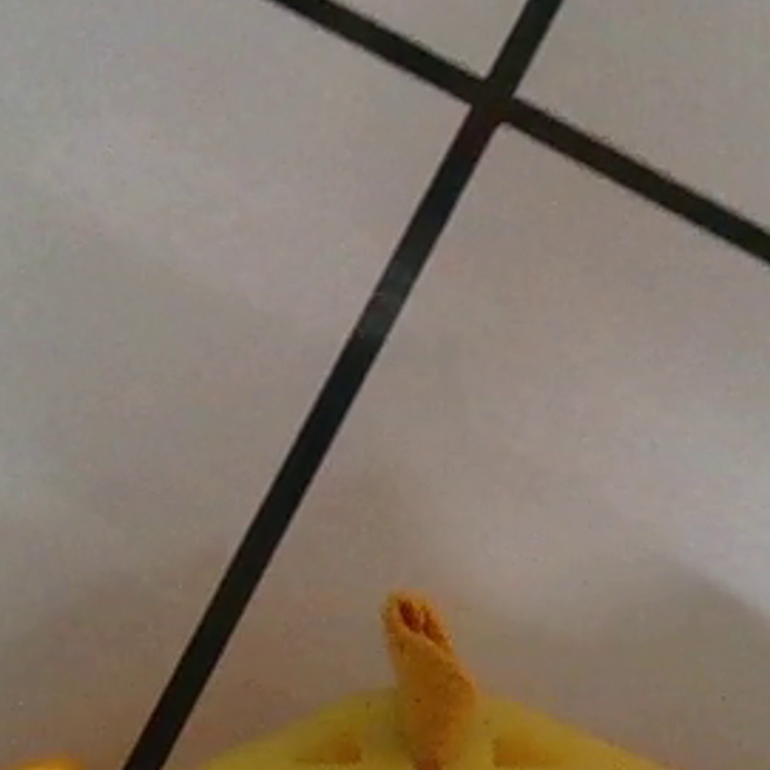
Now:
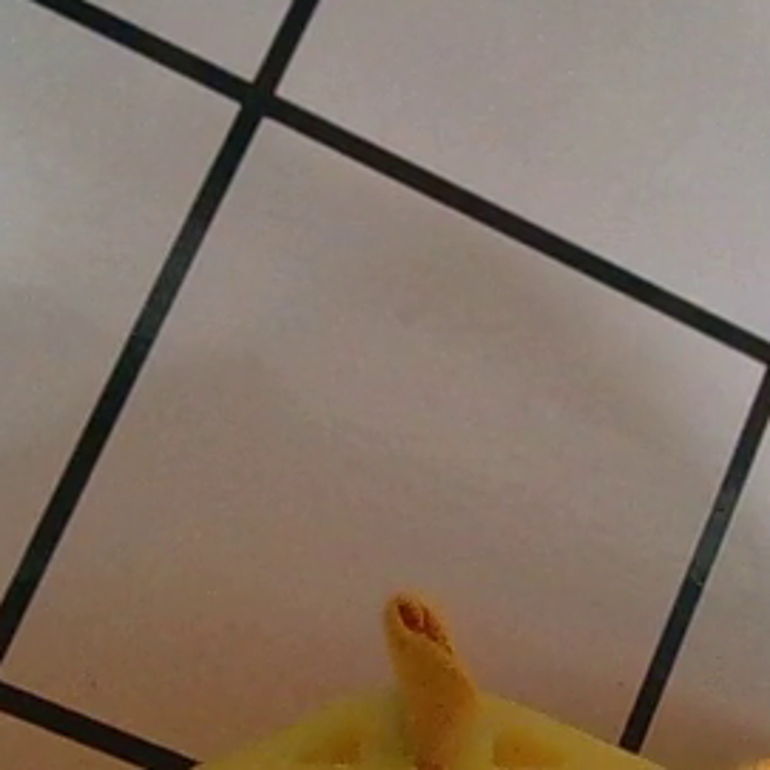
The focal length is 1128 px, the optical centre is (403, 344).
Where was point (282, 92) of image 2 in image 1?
[523, 93]
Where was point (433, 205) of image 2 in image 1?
[725, 252]
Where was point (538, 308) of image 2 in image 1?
out of view
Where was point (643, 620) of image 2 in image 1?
out of view
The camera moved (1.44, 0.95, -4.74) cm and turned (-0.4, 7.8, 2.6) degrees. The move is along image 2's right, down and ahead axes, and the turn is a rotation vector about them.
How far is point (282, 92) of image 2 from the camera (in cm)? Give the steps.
Match in image 1: (523, 93)
Lens distortion: small
With the camera's turn undone = (523, 93) rotated by (0.4, -7.8, -2.6) degrees = (357, 84)
Disparity in x = 357 − 282 = 75 px
Pixels from centre = 357 − 403 = -46 px
Depth = (focal length × move right − pixels from centre × move ahead) ÷ disparity = (1128 × 1.44 − (-46) × (-4.74)) ÷ 75 = (1624.32 − 218.04) ÷ 75 = 1406.28 ÷ 75 = 18.8 cm
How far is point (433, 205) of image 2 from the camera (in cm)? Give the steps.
Match in image 1: (725, 252)
Lens distortion: small
With the camera's turn undone = (725, 252) rotated by (0.4, -7.8, -2.6) degrees = (560, 236)
Disparity in x = 560 − 433 = 127 px
Pixels from centre = 560 − 403 = 157 px
Depth = (focal length × move right − pixels from centre × move ahead) ÷ disparity = (1128 × 1.44 − 157 × (-4.74)) ÷ 127 = (1624.32 − (-744.18)) ÷ 127 = 2368.5 ÷ 127 = 18.6 cm
